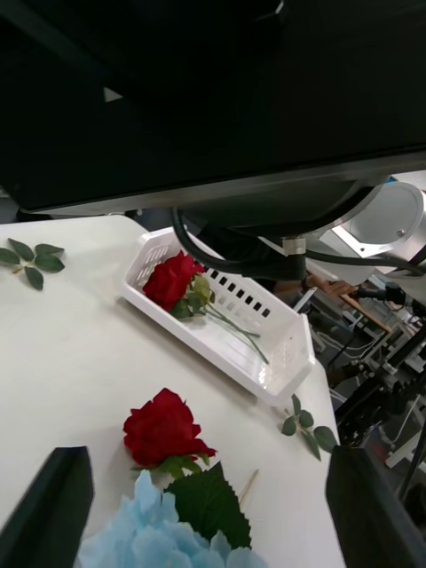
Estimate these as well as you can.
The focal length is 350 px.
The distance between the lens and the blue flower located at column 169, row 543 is 229 mm.
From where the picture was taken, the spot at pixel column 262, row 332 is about 822 mm away.
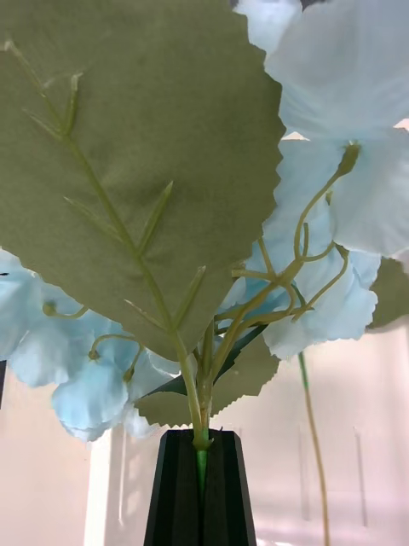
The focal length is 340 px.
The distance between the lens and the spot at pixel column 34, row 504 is 342 mm.
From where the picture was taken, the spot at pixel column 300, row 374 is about 325 mm away.
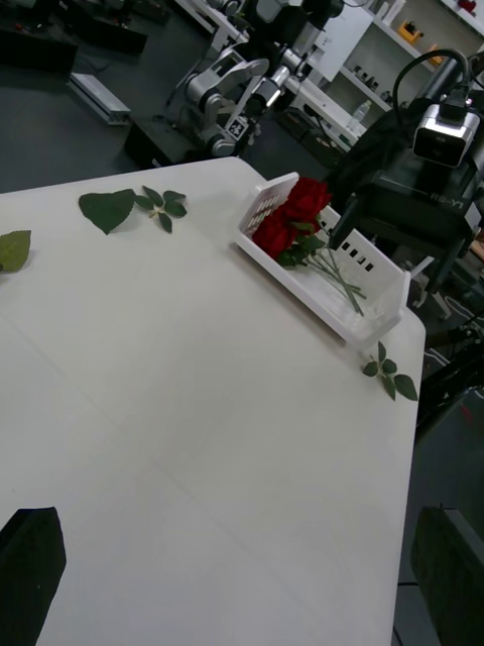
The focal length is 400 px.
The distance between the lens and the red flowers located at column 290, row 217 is 805 mm.
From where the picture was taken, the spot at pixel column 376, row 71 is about 5078 mm away.
